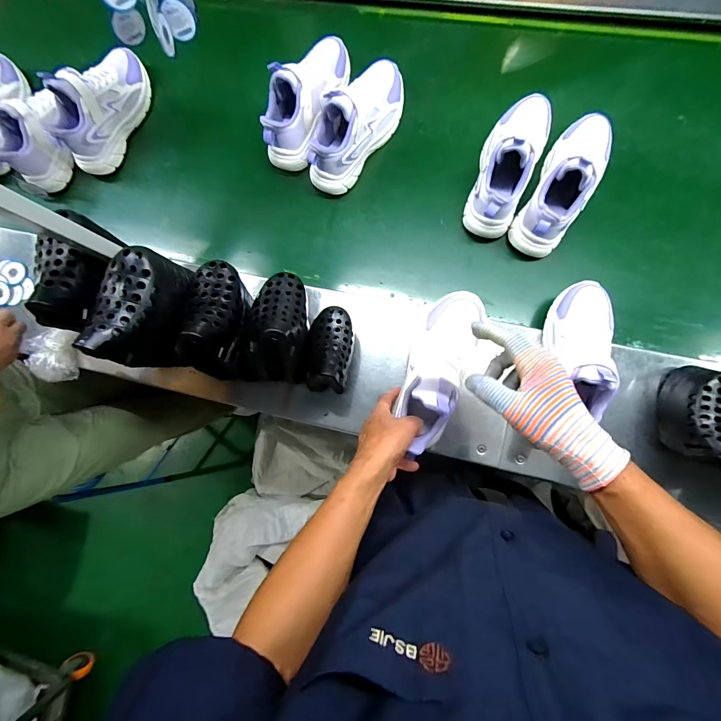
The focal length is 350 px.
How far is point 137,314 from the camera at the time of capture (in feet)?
1.394

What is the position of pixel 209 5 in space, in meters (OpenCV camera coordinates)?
(-0.301, -0.708, 0.703)

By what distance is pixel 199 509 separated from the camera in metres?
1.605

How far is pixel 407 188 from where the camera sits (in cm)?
64.5

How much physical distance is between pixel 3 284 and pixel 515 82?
3.417ft

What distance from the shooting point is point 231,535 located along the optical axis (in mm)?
1115

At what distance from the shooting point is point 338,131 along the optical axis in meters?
0.623

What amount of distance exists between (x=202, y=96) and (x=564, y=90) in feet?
2.272

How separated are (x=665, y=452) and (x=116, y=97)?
113.0 centimetres

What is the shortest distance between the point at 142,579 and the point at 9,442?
4.256 ft

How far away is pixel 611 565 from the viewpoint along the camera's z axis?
33.1cm

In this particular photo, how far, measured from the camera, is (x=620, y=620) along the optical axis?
10.56 inches

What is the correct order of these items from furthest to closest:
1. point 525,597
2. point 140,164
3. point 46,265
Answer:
point 140,164 > point 46,265 > point 525,597

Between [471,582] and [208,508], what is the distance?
1628 mm

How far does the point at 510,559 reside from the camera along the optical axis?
0.989ft

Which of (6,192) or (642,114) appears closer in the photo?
(6,192)

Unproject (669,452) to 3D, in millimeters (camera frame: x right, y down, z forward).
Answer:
(470, 140, 536)

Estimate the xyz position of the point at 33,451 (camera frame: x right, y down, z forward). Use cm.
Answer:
(-62.0, 17.2, 66.9)

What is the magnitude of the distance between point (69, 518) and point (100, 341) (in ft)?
4.918

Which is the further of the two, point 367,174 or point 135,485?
point 135,485

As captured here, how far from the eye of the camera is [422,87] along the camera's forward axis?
26.07 inches

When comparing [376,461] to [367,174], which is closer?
[376,461]

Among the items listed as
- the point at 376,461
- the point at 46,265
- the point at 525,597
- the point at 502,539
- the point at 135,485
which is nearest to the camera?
the point at 525,597
